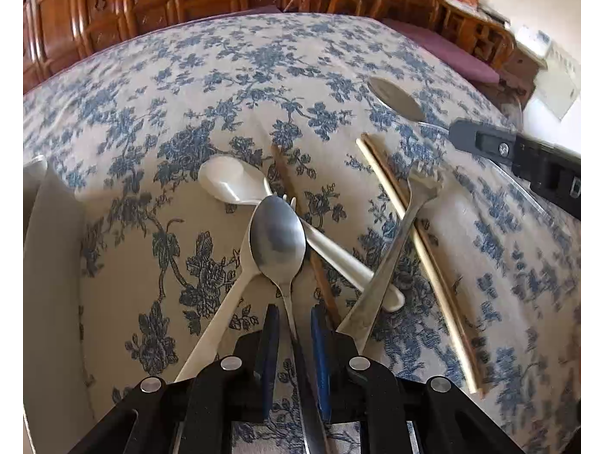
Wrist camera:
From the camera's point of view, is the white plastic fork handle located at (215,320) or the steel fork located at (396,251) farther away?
The steel fork
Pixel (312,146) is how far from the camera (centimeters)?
About 19.5 centimeters
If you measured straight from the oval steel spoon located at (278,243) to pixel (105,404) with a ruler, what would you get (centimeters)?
About 13.7 centimeters
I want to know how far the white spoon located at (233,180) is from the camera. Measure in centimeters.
About 15.0 centimeters
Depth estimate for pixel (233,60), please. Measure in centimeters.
About 27.8 centimeters
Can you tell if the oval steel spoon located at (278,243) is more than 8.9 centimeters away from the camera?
Yes
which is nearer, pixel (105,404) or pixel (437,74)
Pixel (105,404)
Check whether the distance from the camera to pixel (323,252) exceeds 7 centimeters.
Yes
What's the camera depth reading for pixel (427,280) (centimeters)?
About 14.4 centimeters
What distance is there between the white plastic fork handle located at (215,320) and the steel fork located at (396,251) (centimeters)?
About 10.5 centimeters
